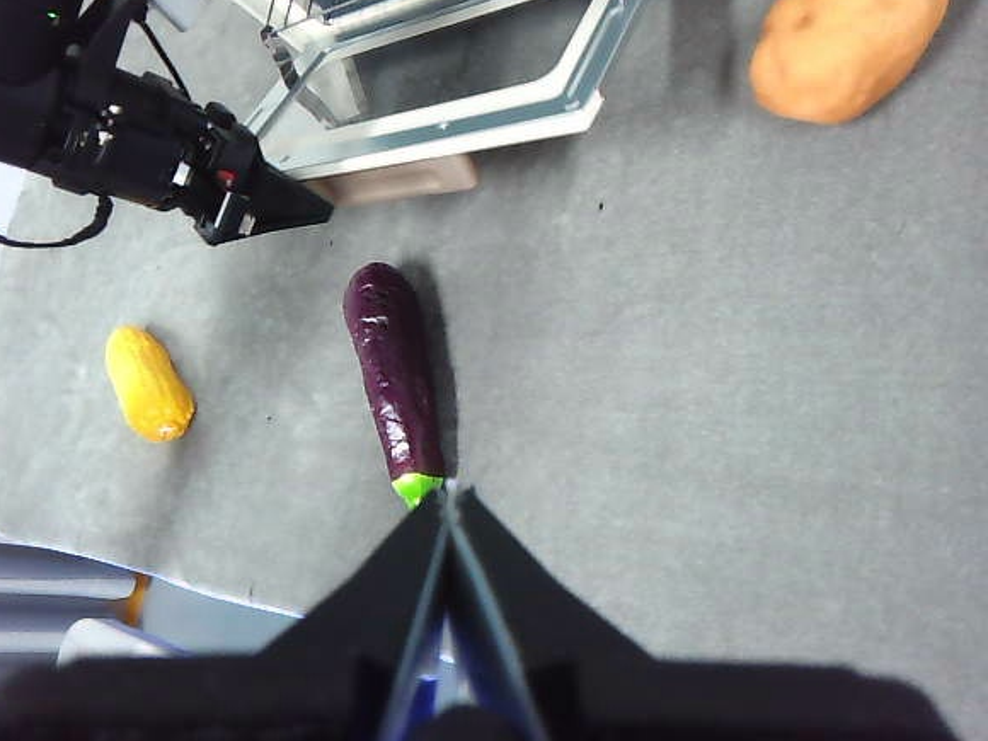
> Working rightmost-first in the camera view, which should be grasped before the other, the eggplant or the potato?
the potato
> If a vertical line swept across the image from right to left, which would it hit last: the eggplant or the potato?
the eggplant
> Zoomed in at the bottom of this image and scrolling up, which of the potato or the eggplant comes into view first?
the eggplant
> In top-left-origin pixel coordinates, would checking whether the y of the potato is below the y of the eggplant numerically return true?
yes
